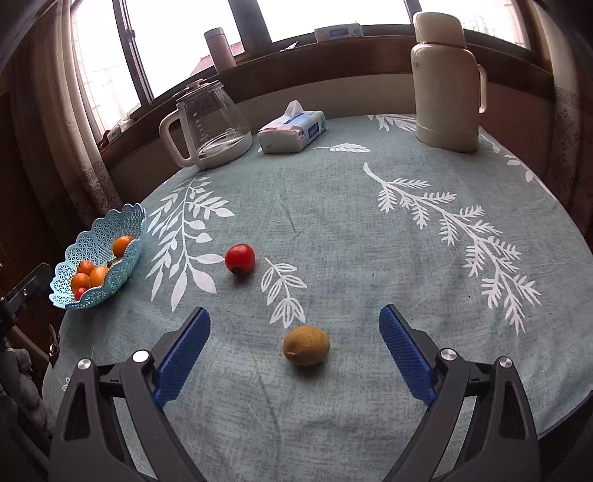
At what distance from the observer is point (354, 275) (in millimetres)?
179

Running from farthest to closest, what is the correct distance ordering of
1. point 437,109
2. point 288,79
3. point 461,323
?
point 288,79 → point 437,109 → point 461,323

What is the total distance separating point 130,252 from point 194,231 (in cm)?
9.6

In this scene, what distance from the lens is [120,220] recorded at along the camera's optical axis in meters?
0.33

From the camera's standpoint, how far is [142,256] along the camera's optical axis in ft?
0.97

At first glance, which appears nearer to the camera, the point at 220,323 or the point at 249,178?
the point at 220,323

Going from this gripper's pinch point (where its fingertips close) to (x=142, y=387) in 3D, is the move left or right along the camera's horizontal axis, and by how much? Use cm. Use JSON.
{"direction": "left", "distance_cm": 4.8}

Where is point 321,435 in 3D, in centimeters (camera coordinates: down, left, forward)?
(11.0, -1.6, 9.7)

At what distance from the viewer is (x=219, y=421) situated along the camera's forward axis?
0.11 metres

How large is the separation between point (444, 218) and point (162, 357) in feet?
0.80

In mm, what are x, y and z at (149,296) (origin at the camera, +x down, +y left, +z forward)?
(60, 170, 224)

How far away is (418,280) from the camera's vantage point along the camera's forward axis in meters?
0.16

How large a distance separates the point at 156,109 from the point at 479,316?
96.3 cm

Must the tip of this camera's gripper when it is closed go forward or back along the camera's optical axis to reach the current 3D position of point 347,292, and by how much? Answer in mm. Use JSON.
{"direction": "forward", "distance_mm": 41}

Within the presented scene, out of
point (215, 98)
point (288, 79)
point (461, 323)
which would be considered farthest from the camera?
point (288, 79)

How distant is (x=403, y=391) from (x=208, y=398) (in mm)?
130

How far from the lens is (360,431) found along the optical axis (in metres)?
0.09

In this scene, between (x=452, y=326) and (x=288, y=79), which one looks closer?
(x=452, y=326)

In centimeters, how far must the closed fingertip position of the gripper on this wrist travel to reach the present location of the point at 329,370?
4.9

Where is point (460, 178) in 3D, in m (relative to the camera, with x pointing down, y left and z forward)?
(-0.086, -0.214, 0.230)

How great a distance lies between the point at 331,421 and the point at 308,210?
0.21 meters

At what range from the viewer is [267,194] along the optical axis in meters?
0.31

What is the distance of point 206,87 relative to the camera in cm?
37.3

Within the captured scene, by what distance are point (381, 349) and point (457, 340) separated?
0.183 feet

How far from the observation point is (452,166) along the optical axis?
0.826 feet

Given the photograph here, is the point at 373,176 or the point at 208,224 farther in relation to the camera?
the point at 208,224

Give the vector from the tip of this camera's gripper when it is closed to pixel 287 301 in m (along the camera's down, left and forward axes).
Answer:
(0.009, 0.007, 0.049)
